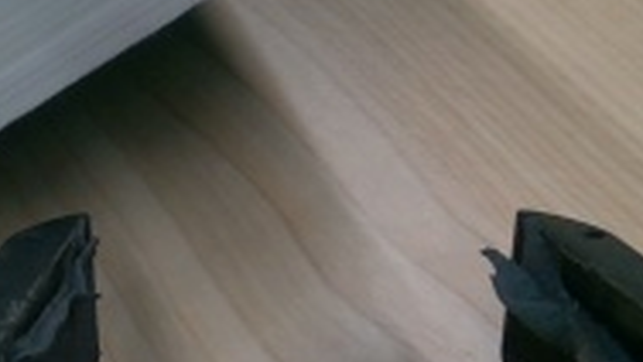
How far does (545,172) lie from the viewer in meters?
0.14

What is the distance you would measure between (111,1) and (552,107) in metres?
0.10

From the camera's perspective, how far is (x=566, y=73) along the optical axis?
161mm

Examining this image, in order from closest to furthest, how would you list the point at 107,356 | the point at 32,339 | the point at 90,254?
the point at 32,339
the point at 90,254
the point at 107,356

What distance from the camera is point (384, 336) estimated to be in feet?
0.40

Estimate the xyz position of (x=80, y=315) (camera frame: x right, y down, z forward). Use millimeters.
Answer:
(-27, 15, 81)

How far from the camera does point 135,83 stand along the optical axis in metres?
0.14

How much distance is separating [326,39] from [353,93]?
0.01 m

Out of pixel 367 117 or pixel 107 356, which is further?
pixel 367 117

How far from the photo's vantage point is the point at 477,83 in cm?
15.6

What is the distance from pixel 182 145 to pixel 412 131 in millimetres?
44

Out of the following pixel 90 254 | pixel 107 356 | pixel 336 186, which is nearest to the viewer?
pixel 90 254

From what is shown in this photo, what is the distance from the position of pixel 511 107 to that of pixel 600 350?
0.08 meters

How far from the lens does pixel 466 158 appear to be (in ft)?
0.47

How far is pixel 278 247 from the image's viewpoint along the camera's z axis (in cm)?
12.7

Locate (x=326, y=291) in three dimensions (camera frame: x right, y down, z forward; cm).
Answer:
(0.1, 1.9, 12.4)

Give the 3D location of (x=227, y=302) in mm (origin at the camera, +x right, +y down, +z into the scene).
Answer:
(-16, 20, 120)

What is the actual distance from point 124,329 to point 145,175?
0.097 ft

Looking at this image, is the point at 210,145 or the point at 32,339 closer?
the point at 32,339

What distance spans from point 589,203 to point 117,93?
91 mm

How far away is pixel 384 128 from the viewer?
145 mm

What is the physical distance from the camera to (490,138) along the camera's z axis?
0.15m

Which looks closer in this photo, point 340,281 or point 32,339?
point 32,339
